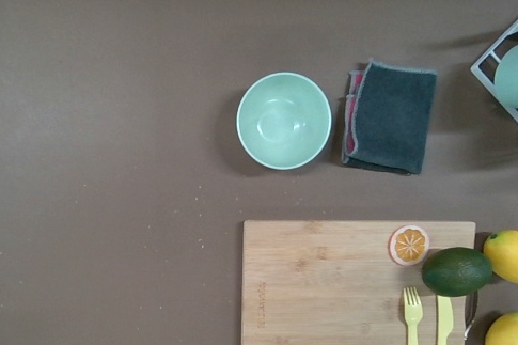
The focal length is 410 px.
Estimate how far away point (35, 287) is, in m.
0.599
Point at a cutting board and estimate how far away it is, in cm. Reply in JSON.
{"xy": [324, 284], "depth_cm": 58.7}
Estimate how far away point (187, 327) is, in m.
0.609
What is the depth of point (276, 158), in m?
0.552
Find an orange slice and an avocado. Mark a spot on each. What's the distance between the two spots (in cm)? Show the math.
Orange slice: pixel (409, 241), depth ≈ 57.6 cm
Avocado: pixel (459, 270), depth ≈ 52.8 cm
Gap in the image plane ≈ 5.4 cm
Depth gap = 57.6 − 52.8 = 4.8 cm
Distance = √(gap in the image plane² + depth gap²) = √(5.4² + 4.8²) = 7.2 cm
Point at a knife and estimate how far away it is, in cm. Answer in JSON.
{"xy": [445, 313], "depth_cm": 59.2}
